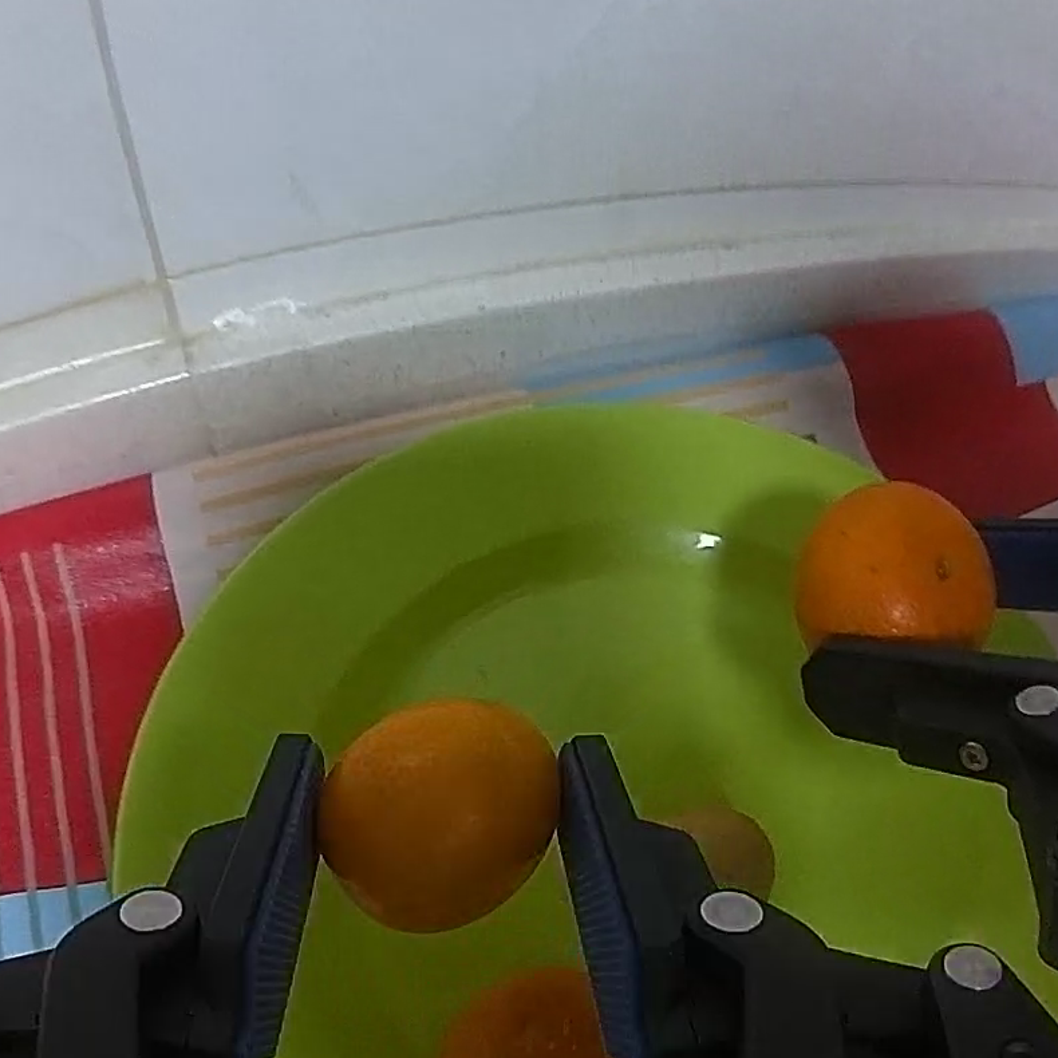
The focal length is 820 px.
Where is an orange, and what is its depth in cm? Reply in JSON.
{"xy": [439, 813], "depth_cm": 9.9}
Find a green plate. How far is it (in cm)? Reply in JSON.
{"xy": [397, 552], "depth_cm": 18.6}
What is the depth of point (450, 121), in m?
0.169
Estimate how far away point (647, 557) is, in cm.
19.1
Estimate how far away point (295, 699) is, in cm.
16.6
